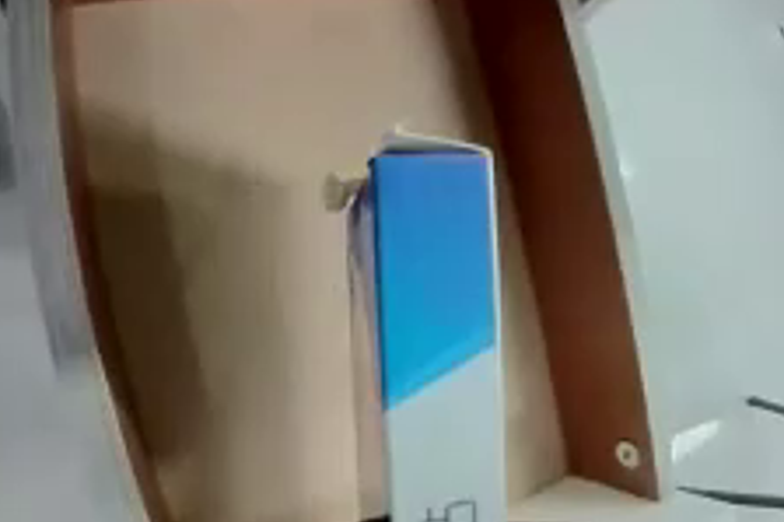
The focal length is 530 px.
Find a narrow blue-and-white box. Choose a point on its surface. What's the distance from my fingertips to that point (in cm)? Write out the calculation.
Where the fingertips would meet: pixel (465, 513), depth ~ 11.0 cm
Narrow blue-and-white box: pixel (428, 246), depth ~ 8.9 cm
Forward = object depth - fingertip depth = 8.9 - 11.0 = -2.1 cm
Right of the fingertips ~ -0.8 cm
Down from the fingertips ~ -5.7 cm
Straight-line distance = sqrt(forward**2 + right**2 + down**2) = sqrt((-2.1)**2 + (-0.8)**2 + (-5.7)**2) = 6.1 cm
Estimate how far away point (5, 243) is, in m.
0.315
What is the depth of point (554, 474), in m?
0.253
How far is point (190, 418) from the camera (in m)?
0.188
